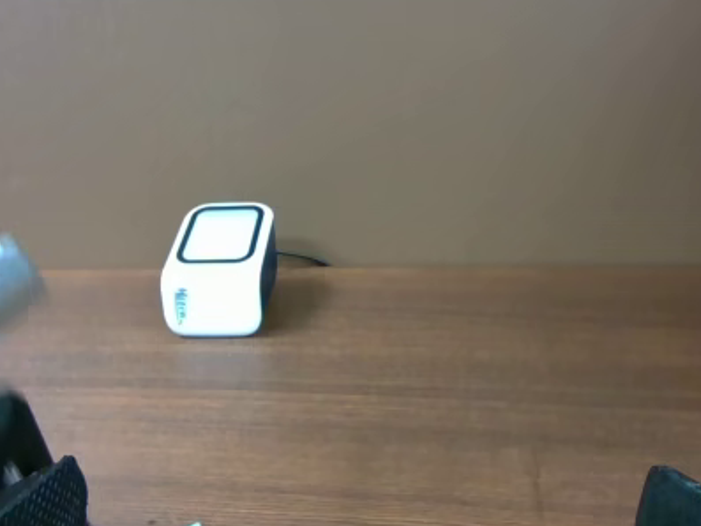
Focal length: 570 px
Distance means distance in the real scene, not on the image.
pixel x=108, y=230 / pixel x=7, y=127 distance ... 15 cm
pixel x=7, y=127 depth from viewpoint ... 63 cm
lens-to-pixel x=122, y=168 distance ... 63 cm
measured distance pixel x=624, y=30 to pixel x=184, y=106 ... 43 cm
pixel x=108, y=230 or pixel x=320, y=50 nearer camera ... Pixel x=320, y=50
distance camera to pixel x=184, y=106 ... 60 cm
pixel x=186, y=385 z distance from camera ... 45 cm
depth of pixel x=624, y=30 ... 52 cm
